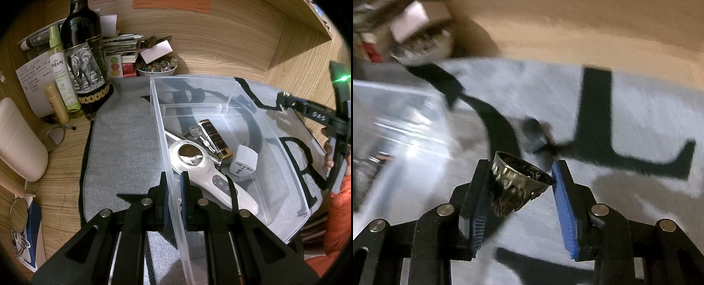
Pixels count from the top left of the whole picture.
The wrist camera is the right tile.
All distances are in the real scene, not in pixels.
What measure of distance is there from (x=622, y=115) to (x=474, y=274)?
22.4 cm

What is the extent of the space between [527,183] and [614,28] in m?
0.292

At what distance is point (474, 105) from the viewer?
27.0cm

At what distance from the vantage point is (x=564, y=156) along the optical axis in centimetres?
22.6

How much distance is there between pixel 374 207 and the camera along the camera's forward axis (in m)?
0.189

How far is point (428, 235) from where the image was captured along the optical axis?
0.068 metres

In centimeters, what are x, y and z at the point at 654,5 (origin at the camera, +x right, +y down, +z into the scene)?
(18.2, -18.5, 24.1)

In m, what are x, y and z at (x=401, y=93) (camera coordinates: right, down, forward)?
(-0.115, -0.042, 0.182)

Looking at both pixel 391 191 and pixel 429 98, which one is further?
pixel 391 191

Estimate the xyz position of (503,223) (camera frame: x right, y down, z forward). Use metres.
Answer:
(-0.021, 0.071, 0.188)

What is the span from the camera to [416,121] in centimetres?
21.5

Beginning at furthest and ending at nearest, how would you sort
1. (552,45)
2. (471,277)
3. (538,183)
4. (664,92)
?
(552,45)
(664,92)
(471,277)
(538,183)

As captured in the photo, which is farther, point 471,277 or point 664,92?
point 664,92

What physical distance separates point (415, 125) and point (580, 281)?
0.218 m

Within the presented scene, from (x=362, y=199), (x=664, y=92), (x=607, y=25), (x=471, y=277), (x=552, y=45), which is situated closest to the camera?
(x=471, y=277)

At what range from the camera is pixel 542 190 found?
10.6 centimetres

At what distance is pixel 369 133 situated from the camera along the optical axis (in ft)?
0.803

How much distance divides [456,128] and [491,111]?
0.046 metres

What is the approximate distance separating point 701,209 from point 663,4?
10.54 inches

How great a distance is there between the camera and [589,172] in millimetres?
214

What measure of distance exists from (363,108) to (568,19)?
0.310 metres

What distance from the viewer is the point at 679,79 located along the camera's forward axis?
0.320m

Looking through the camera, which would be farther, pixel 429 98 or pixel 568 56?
pixel 568 56
